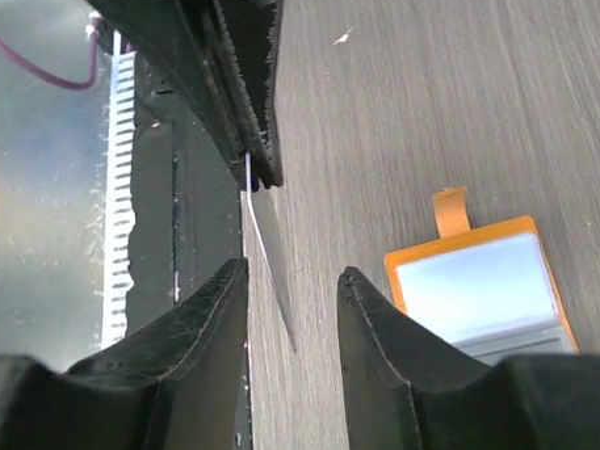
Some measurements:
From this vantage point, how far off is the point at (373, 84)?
41.5 centimetres or so.
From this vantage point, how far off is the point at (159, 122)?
Approximately 46.1 centimetres.
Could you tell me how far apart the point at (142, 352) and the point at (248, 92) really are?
roughly 7.7 centimetres
